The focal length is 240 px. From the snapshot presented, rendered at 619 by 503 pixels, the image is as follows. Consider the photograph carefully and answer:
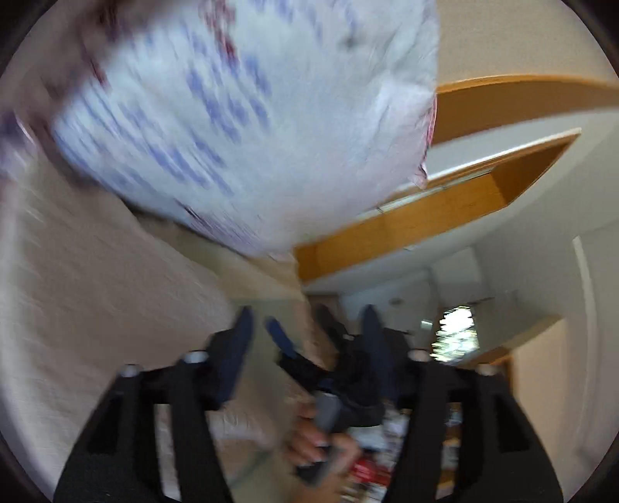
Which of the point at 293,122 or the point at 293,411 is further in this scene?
the point at 293,411

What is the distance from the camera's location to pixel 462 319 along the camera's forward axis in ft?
10.47

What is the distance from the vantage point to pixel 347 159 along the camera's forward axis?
0.668 feet

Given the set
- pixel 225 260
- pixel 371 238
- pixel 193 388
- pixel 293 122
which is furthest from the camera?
pixel 371 238

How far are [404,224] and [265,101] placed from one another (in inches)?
62.97

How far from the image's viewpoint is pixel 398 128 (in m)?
0.18

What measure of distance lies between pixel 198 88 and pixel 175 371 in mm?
148

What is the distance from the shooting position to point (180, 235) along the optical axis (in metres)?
0.24

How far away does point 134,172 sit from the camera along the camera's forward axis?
13.6cm

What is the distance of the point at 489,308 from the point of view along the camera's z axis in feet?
8.98

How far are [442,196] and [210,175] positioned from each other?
1.70 meters

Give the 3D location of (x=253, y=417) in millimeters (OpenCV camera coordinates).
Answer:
(-67, 202, 235)

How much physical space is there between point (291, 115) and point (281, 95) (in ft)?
0.06

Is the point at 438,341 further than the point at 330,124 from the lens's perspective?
Yes

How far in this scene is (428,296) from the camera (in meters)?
3.47

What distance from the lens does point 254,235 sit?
283 millimetres

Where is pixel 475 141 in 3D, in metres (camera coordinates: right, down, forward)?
(0.524, -0.350, 0.543)
